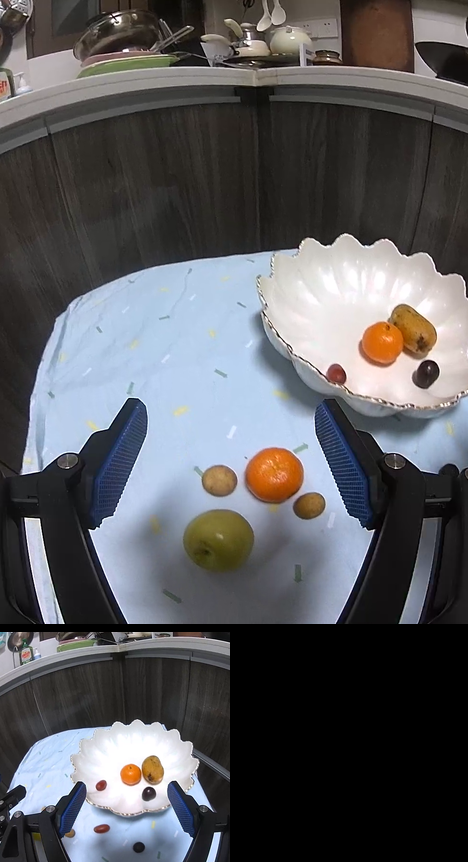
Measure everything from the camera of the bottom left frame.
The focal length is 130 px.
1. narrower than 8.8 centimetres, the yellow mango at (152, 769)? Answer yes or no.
Yes.
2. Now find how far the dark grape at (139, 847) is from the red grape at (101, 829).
A string stretched from the red grape at (101, 829) to the dark grape at (139, 847) would measure 7.6 centimetres.
